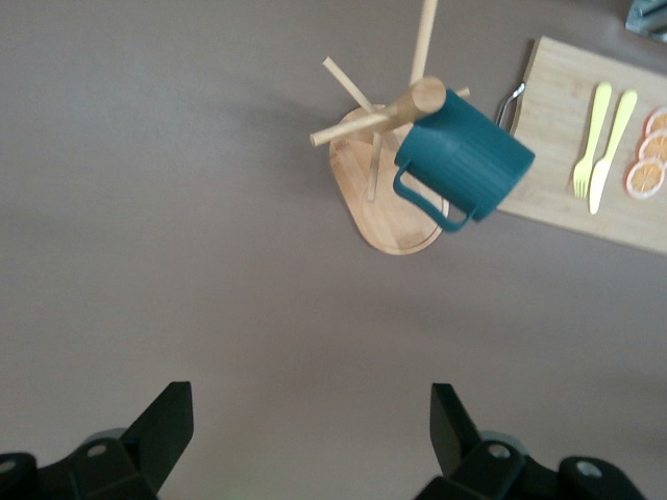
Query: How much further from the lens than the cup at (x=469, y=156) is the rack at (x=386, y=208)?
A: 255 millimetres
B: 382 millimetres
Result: A
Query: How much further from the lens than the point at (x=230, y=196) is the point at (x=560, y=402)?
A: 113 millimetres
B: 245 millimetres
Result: A
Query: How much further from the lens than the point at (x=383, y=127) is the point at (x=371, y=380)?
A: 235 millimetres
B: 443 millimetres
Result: A
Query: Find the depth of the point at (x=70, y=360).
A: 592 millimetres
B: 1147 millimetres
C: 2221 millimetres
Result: A
